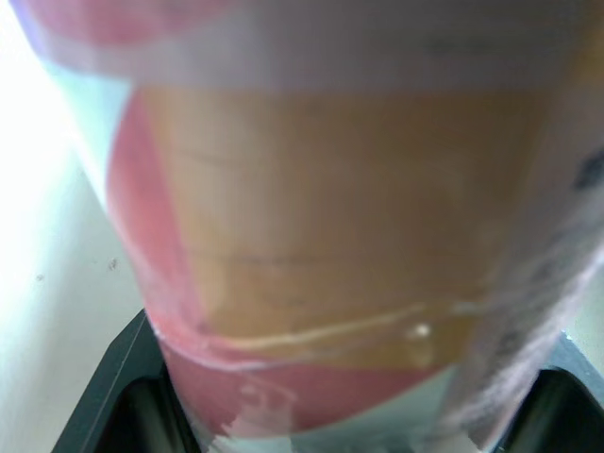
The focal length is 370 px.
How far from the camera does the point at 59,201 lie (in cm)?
15.0

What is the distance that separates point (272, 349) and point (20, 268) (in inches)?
4.61

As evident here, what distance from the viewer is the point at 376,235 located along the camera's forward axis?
10.9 cm

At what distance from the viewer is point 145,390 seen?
0.212 feet

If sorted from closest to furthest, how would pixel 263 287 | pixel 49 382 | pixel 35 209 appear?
pixel 263 287, pixel 49 382, pixel 35 209

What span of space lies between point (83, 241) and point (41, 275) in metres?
0.020

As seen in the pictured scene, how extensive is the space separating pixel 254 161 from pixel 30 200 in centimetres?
10.6

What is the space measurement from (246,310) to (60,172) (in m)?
0.113

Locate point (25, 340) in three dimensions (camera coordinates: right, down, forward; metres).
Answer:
(-0.099, 0.041, 0.131)

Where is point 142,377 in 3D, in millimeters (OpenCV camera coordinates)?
(-28, 26, 65)

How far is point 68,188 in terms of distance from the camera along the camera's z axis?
0.152m

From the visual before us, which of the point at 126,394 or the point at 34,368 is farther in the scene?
the point at 34,368

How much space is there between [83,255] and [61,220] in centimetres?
2.0

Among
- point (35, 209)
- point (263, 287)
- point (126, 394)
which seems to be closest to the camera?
point (126, 394)

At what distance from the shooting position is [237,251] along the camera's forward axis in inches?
4.24

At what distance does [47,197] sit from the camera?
152 millimetres

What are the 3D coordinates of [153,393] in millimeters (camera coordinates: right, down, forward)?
(-27, 30, 66)

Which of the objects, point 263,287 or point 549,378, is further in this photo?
point 263,287

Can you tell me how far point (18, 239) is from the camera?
14.7 centimetres

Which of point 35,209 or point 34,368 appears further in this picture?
point 35,209

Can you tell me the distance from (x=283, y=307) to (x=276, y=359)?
1.7 centimetres

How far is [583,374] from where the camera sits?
6.4 cm

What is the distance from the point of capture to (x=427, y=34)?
0.407 ft
